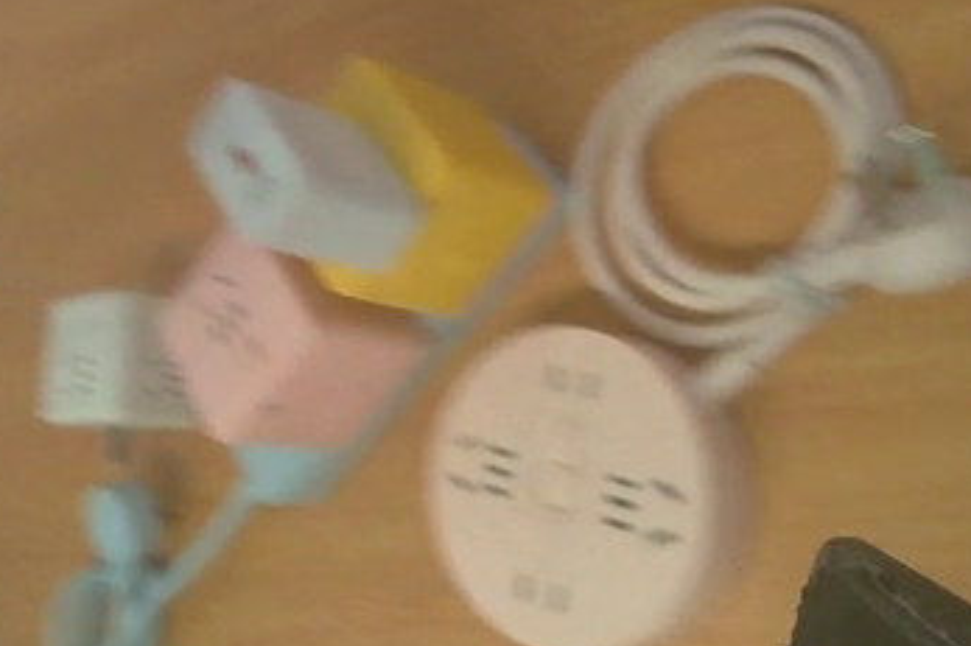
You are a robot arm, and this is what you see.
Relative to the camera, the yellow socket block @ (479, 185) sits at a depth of 342 mm.
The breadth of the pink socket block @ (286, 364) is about 83 mm.
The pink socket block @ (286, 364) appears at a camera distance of 358 mm.
